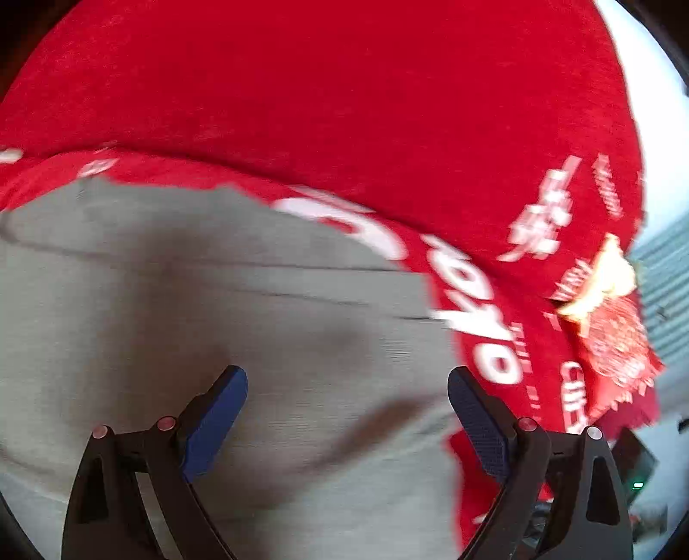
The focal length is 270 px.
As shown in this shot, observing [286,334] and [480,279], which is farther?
[480,279]

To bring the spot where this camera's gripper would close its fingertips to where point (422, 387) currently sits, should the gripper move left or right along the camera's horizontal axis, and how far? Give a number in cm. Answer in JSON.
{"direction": "right", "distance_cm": 6.1}

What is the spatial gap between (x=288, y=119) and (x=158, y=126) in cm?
11.4

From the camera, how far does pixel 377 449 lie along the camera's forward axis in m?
0.155

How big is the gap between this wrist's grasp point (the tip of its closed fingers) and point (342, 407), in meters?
0.049

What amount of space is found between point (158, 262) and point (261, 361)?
0.311 feet

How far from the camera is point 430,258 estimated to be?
0.329m

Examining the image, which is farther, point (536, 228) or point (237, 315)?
point (536, 228)

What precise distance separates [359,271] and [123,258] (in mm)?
186

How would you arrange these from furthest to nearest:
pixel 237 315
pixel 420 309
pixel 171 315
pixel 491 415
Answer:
1. pixel 420 309
2. pixel 237 315
3. pixel 171 315
4. pixel 491 415

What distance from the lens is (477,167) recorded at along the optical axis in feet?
0.746

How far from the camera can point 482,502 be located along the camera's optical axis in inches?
6.95

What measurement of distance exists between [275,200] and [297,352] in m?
0.147

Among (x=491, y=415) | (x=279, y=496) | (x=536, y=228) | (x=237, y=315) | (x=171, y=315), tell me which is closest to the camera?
(x=491, y=415)

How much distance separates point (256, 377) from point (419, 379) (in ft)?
0.420

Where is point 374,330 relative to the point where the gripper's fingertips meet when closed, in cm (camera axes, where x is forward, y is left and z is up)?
(7.5, -2.2, 0.7)

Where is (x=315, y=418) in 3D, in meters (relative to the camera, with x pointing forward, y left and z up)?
(0.148, 0.019, -0.075)

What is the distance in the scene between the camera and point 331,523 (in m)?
0.115

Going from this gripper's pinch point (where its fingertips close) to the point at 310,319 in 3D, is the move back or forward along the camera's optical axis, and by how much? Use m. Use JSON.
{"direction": "forward", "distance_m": 0.052}

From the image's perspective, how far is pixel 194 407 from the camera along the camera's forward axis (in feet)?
0.258

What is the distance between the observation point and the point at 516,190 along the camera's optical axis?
25.8 centimetres

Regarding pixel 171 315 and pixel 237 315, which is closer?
pixel 171 315

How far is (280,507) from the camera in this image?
10.8cm

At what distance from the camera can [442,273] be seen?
1.074 ft

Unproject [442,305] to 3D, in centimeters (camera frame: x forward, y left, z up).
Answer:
(28.9, -10.8, -1.3)

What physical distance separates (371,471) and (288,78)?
0.272m

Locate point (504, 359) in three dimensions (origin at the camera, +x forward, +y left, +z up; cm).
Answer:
(31.7, -22.1, -9.1)
